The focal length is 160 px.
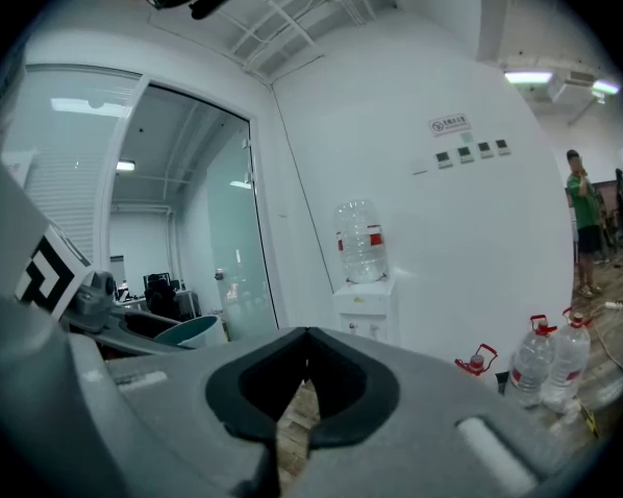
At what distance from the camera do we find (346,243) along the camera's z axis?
32.13 inches

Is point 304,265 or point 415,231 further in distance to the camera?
point 304,265

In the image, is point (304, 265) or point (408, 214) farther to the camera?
point (304, 265)

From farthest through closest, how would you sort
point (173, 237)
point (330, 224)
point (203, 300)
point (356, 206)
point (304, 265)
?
point (173, 237)
point (203, 300)
point (304, 265)
point (330, 224)
point (356, 206)

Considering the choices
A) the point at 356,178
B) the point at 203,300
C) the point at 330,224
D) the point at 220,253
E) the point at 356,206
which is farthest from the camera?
the point at 203,300

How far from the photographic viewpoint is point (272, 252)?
1134 mm

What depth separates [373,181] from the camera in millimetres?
917

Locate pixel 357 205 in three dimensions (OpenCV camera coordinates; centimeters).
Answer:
(24.1, -22.4, 78.4)

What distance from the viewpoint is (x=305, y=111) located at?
1.121m

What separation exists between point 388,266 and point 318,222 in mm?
572

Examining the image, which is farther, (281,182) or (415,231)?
(281,182)

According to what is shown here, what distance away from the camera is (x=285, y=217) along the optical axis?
4.222ft

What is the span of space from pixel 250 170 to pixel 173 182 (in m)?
2.950

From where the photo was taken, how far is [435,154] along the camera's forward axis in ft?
2.273

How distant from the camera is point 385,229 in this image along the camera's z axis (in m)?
0.911

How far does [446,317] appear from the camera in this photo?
2.382 feet

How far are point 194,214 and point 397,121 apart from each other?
329.3cm

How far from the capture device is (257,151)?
1.137 m

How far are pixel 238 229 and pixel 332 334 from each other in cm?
134.8

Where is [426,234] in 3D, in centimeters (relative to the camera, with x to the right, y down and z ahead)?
(65.8, -7.9, 78.5)

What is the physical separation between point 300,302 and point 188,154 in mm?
3256

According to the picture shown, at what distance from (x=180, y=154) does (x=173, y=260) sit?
2.395m

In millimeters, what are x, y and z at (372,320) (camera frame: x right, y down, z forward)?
(312, 365, 738)
